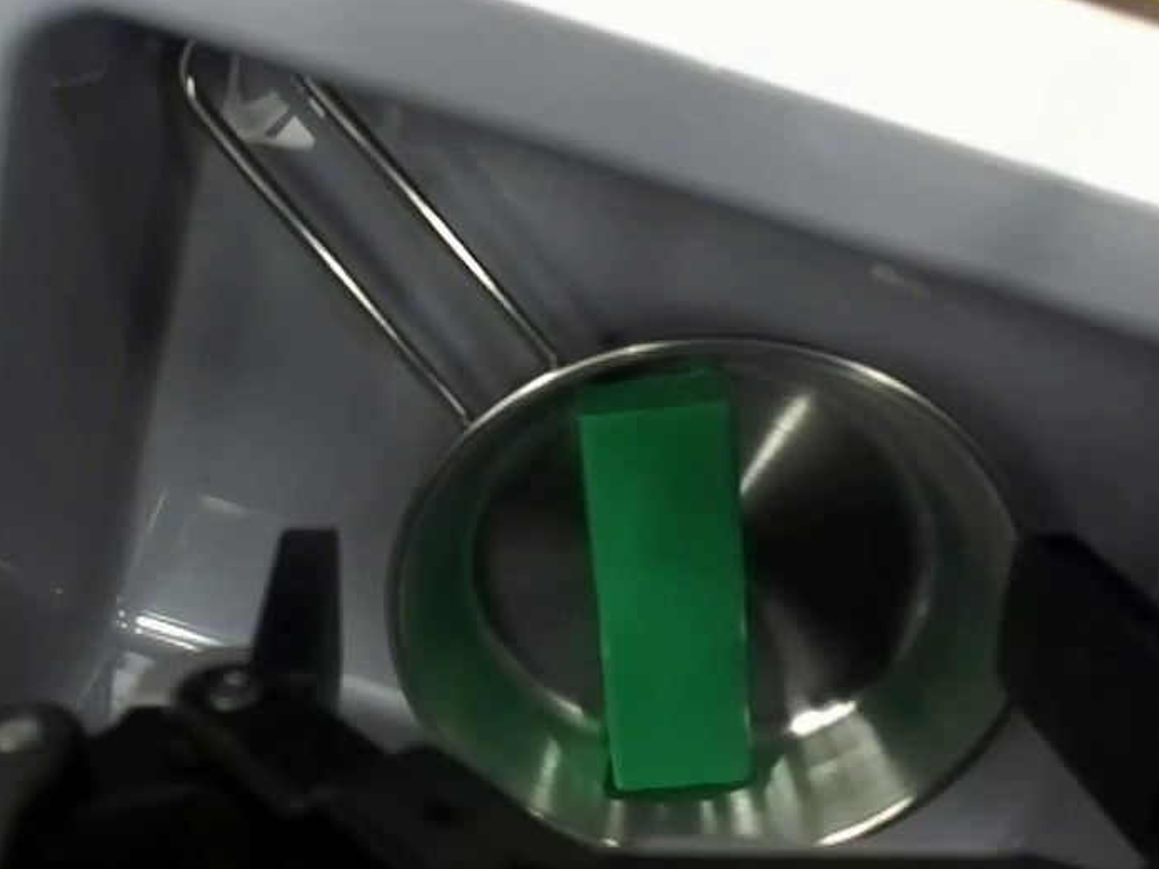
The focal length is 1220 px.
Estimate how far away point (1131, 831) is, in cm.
13.3
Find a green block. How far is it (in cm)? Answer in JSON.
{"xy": [654, 422], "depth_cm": 22.4}
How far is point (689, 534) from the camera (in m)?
0.233
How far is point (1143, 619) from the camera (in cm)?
13.2
